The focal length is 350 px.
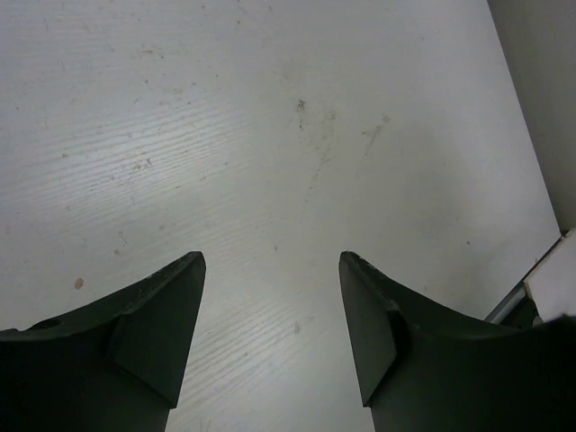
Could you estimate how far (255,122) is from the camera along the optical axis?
25.5cm

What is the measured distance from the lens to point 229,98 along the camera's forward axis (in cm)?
24.7

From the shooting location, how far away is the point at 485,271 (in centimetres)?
39.1

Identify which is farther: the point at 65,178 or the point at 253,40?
the point at 253,40

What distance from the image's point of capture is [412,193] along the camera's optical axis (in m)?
0.339

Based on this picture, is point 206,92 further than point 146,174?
Yes

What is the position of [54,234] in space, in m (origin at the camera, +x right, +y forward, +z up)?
(-0.119, 0.182, -0.007)

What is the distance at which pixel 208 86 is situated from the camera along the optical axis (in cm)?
23.9

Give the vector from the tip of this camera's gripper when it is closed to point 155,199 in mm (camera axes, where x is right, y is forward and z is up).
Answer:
(-71, 62, 30)

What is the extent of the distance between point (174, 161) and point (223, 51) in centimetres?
9.1

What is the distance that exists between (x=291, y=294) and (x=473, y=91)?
354 mm

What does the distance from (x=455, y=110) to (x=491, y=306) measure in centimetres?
22.6

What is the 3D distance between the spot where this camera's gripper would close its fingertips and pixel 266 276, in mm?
99

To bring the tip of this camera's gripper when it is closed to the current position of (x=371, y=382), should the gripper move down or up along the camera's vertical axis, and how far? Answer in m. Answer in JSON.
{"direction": "down", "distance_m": 0.029}

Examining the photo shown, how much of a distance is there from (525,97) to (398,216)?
34.2 cm

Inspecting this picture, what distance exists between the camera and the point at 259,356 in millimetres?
236

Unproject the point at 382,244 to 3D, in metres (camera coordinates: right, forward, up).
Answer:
(0.090, 0.310, -0.021)

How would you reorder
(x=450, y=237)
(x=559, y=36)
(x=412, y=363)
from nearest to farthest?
1. (x=412, y=363)
2. (x=450, y=237)
3. (x=559, y=36)

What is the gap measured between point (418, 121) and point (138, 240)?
0.296 meters

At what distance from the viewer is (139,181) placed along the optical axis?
0.208 m

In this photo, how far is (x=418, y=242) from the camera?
336mm

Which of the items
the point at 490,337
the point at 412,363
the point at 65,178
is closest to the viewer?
the point at 490,337

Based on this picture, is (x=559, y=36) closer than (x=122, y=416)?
No

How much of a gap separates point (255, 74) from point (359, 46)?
0.408 feet

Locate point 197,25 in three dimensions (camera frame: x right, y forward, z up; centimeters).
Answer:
(-5.8, 24.0, 13.5)

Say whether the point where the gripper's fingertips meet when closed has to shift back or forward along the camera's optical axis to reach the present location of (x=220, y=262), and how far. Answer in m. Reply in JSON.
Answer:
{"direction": "forward", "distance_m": 0.080}

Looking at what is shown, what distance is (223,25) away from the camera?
251 millimetres
